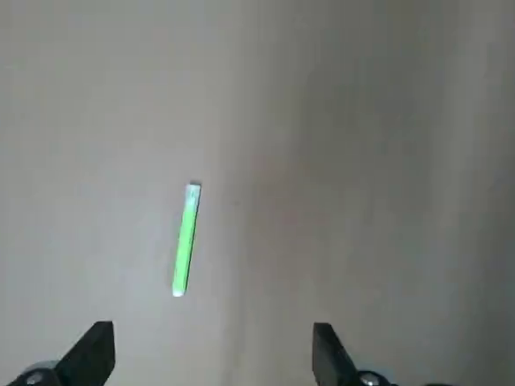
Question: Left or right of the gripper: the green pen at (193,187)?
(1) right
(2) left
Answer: (2)

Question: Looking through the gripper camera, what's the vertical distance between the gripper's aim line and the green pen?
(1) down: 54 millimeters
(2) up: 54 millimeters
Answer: (2)

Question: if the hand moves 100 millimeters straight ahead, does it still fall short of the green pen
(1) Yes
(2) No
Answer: (1)

